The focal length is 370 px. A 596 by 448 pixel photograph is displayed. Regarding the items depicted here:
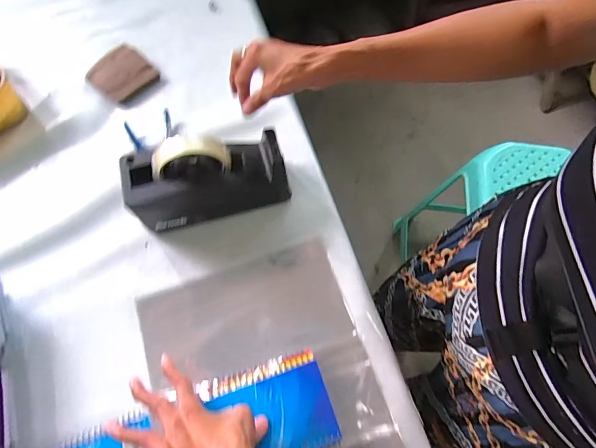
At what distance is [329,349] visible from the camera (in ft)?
1.505

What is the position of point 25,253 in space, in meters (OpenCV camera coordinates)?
(-0.372, 0.041, 0.507)

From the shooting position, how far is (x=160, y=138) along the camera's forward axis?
1.893 ft

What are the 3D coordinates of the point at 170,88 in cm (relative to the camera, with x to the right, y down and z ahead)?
(-21.4, -22.7, 62.2)

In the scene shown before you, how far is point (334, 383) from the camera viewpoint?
44.0 centimetres

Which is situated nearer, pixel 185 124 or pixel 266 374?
pixel 266 374

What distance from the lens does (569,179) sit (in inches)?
9.16

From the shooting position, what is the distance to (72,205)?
534 millimetres

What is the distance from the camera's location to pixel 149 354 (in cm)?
45.7

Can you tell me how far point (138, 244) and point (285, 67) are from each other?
0.308 meters

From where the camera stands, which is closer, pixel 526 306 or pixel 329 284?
pixel 526 306

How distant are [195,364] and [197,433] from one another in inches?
5.50

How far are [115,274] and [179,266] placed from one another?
8.5 centimetres

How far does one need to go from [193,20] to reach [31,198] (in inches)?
16.23

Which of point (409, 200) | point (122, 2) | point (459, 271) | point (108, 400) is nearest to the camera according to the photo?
point (459, 271)

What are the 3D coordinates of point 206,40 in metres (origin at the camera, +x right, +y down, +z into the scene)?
(-0.168, -0.337, 0.682)

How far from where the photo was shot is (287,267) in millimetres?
501

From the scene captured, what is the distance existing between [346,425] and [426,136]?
1.471 metres

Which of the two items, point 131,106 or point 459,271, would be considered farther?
point 131,106

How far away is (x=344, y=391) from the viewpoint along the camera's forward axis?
0.435 metres

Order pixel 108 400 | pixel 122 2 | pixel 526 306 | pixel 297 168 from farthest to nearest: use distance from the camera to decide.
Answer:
pixel 122 2 → pixel 297 168 → pixel 108 400 → pixel 526 306

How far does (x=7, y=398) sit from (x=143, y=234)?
24.1 centimetres

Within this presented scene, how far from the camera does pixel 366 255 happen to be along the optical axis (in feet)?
5.685
